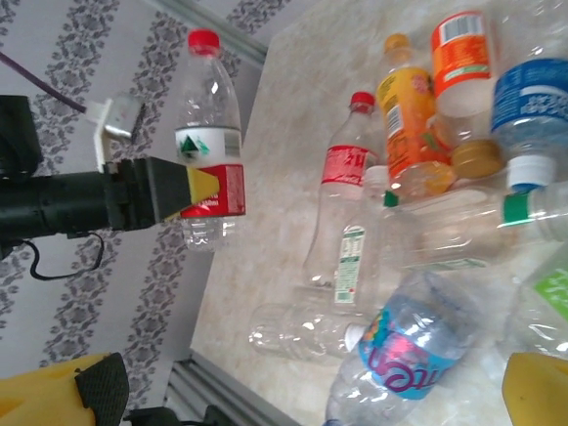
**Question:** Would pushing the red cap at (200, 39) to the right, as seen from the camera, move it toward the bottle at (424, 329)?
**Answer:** Yes

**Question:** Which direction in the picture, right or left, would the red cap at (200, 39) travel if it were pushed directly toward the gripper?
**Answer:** Right

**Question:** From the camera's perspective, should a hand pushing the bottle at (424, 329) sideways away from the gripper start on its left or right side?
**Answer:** Left

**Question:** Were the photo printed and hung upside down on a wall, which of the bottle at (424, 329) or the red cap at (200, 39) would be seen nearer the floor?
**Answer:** The red cap

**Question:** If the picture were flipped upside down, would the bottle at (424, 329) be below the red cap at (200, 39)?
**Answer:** No

